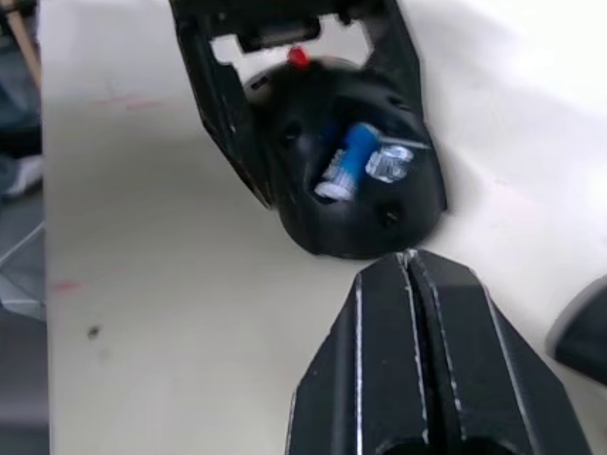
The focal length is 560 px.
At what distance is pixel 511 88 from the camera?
234 millimetres

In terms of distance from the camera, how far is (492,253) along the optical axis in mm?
172

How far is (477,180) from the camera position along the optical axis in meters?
0.196

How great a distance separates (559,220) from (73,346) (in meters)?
0.158

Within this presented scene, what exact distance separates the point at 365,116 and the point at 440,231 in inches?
1.90

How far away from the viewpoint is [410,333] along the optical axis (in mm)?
68

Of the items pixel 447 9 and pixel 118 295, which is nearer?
pixel 118 295

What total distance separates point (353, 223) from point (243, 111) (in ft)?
0.200

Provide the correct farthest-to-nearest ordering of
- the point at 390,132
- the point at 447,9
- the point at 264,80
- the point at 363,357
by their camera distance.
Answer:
the point at 447,9 → the point at 264,80 → the point at 390,132 → the point at 363,357

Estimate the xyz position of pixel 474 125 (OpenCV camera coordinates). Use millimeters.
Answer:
(69, -41, 219)

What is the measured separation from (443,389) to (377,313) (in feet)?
0.045

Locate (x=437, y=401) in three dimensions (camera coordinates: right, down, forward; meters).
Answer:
(0.015, 0.020, 0.061)

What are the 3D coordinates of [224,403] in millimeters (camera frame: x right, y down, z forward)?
(-21, 47, 149)

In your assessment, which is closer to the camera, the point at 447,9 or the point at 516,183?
the point at 516,183

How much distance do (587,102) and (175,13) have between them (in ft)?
0.554

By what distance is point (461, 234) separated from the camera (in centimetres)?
18.0

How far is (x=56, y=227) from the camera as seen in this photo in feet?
0.694

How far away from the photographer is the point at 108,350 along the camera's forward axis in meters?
0.167

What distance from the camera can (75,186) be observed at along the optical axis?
227mm

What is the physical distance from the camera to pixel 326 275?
17.9cm

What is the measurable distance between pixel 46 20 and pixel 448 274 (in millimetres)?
349

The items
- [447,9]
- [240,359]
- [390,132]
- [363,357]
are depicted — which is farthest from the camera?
[447,9]

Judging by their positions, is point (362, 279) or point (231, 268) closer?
point (362, 279)
